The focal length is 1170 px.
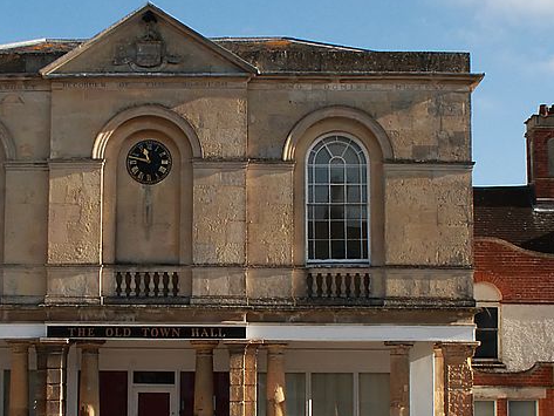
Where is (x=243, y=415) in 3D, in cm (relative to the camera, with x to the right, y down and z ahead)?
(-67, 412, 2301)

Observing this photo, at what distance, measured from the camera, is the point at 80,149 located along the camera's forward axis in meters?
23.7

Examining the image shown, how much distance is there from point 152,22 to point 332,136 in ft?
14.3

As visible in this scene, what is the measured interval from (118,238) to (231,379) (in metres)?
3.69

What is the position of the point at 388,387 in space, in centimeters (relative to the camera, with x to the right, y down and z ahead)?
(238, 384, 2504)

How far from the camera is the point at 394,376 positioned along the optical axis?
23675 millimetres

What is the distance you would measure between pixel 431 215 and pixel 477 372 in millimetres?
5053

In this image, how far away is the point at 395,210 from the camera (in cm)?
2384

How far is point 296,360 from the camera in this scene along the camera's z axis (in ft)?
82.5

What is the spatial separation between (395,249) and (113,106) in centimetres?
644

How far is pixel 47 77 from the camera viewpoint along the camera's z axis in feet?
77.8

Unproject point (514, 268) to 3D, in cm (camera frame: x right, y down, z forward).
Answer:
(562, 145, 2807)

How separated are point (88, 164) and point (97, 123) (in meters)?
0.87

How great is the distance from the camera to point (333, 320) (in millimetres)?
23296

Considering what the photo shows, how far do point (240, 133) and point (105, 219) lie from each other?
3.26 meters

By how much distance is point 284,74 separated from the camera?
24.0 meters

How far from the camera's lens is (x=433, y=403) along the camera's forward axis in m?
25.1

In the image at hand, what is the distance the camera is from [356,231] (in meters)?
24.1
